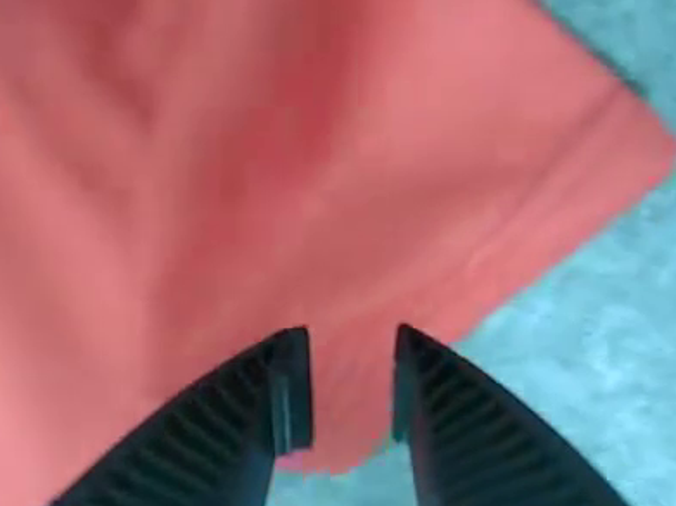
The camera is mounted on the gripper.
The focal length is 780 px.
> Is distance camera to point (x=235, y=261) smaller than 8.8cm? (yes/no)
No
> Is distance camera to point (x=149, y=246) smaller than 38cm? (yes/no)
Yes
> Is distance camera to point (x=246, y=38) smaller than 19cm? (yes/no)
Yes
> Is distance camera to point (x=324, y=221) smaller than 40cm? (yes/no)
Yes
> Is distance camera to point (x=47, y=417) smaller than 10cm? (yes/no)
No
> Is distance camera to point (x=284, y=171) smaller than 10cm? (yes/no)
No
